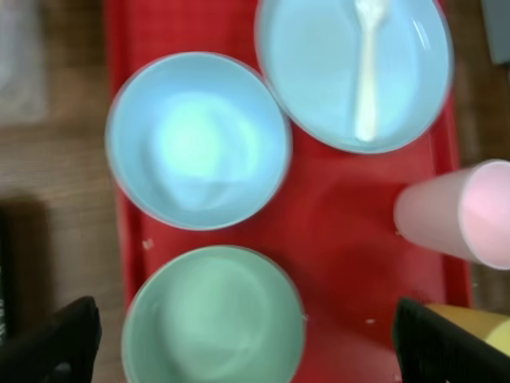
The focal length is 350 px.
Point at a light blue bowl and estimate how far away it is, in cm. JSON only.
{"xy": [200, 133], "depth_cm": 27.4}
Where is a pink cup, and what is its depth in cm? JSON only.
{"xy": [486, 233], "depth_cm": 26.4}
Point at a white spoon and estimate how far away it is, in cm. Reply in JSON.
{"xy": [370, 16], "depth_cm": 30.9}
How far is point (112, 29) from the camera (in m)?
0.252
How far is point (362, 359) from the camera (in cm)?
30.0
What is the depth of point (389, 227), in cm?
31.3
